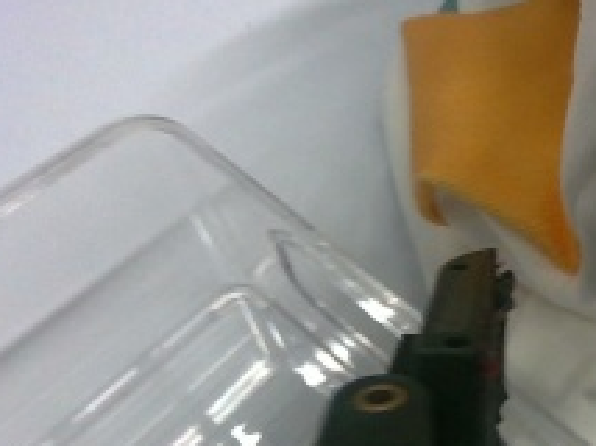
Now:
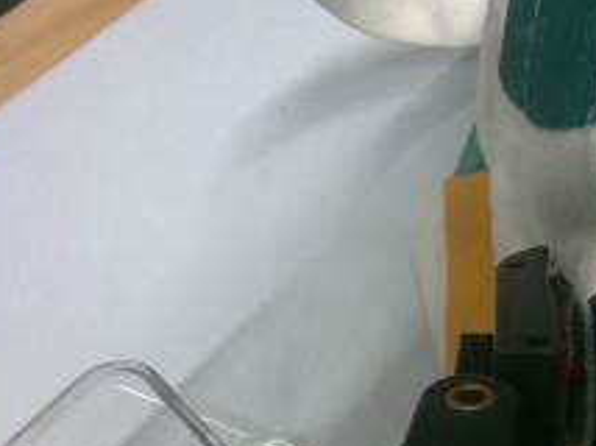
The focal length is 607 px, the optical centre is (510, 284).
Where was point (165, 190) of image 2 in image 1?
[123, 82]
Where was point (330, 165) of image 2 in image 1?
[293, 74]
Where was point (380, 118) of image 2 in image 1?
[341, 40]
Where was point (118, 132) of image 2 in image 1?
[71, 28]
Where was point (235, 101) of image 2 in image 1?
[197, 14]
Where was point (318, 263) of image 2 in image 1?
[282, 153]
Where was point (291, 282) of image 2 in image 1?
[254, 167]
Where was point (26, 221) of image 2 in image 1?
out of view
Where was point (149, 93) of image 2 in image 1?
out of view
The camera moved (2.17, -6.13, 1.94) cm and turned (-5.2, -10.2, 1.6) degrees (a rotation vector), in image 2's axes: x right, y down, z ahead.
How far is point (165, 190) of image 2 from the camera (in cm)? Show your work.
In image 1: (123, 82)
Lens distortion: small
With the camera's turn undone = (123, 82) rotated by (5.2, 10.2, -1.6) degrees = (246, 49)
Shift in y = 49 - 190 = -141 px
Pixels from centre = 49 - 284 = -235 px
Depth = (focal length * move down - pixels from centre * move ahead) / shift = (607 * (-6.13) - (-235) * 1.94) / (-141) = (-3720.91 - (-455.9)) / (-141) = -3265.01 / (-141) = 23.2 cm
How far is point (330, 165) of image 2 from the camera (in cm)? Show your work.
In image 1: (293, 74)
Lens distortion: small
With the camera's turn undone = (293, 74) rotated by (5.2, 10.2, -1.6) degrees = (397, 26)
Shift in y = 26 - 165 = -139 px
Pixels from centre = 26 - 284 = -258 px
Depth = (focal length * move down - pixels from centre * move ahead) / shift = (607 * (-6.13) - (-258) * 1.94) / (-139) = (-3720.91 - (-500.52)) / (-139) = -3220.39 / (-139) = 23.2 cm
